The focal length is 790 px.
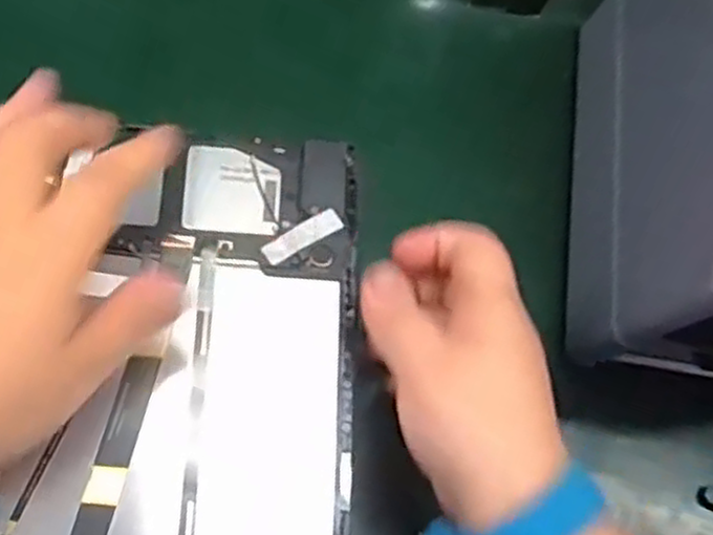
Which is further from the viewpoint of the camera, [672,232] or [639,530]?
[639,530]

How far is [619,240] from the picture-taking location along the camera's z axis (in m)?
0.362

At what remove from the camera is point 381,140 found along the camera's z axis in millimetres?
455

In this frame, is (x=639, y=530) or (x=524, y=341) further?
(x=639, y=530)

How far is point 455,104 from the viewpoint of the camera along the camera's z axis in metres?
0.459

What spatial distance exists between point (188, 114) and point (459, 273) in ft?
0.689

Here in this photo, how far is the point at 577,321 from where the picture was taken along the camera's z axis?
0.386 m

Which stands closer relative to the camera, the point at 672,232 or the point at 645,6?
the point at 672,232

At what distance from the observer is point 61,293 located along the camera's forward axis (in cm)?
24.7

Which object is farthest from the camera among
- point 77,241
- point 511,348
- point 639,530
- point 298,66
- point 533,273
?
point 298,66

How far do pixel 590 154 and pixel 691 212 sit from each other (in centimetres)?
10.8

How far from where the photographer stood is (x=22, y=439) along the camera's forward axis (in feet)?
0.812

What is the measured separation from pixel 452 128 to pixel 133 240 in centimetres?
20.3

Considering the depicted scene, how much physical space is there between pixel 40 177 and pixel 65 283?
0.133 feet

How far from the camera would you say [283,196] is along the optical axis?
0.348 metres

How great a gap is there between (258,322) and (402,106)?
0.185 meters

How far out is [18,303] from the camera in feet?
0.779

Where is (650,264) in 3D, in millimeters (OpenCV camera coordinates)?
(111, 1, 332)

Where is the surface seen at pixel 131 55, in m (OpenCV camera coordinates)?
(-0.130, -0.120, 0.446)

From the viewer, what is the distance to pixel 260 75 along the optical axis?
45.7 cm

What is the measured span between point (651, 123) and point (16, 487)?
298mm

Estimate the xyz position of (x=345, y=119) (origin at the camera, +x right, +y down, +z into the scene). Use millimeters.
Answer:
(-10, -81, 456)

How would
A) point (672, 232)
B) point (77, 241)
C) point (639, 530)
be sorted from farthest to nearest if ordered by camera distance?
point (639, 530) > point (672, 232) > point (77, 241)
